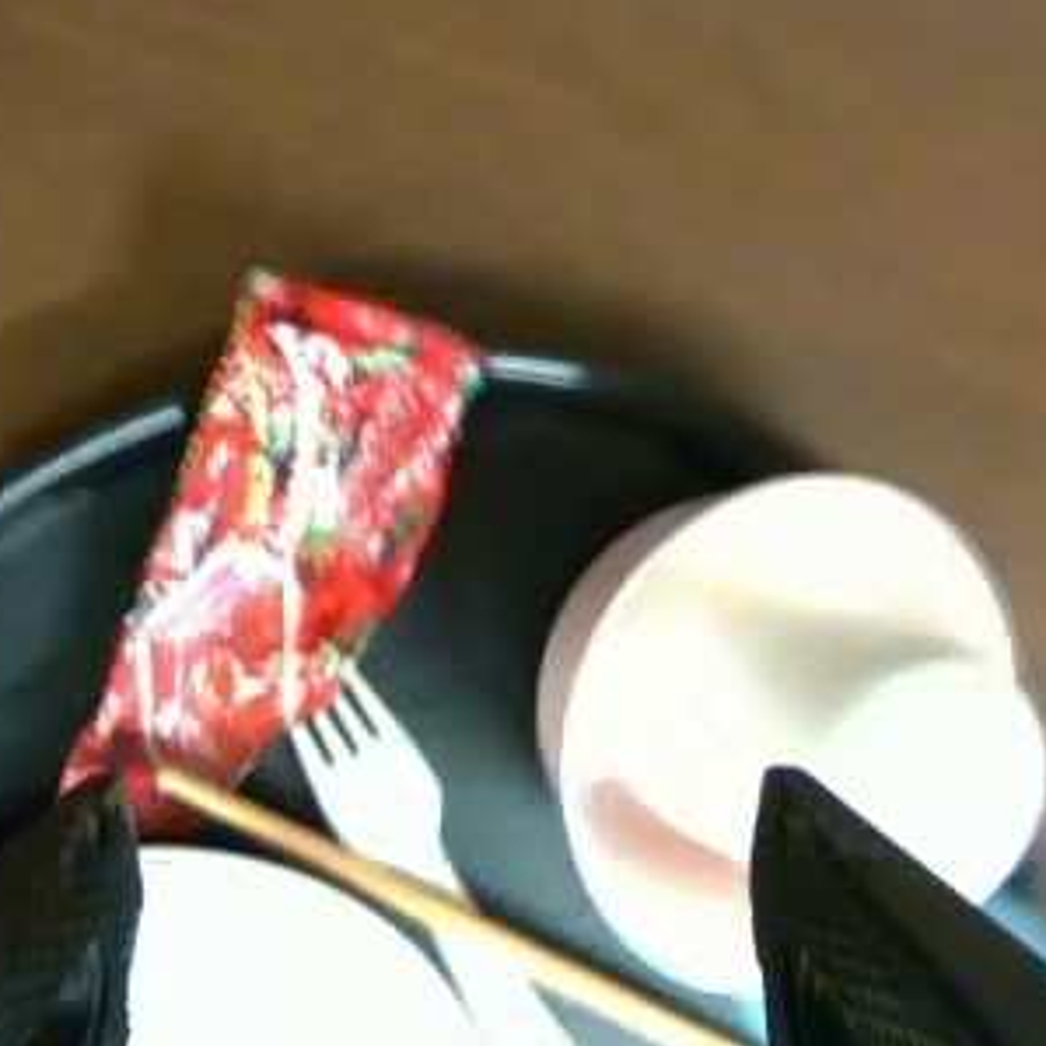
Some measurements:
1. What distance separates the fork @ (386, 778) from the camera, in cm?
27 centimetres
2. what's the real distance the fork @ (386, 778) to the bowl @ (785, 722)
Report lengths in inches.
4 inches
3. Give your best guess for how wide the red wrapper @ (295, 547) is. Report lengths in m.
0.05 metres
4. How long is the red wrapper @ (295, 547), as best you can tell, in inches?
4 inches
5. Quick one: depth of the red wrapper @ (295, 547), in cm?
25 centimetres
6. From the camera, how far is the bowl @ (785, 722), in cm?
25 centimetres
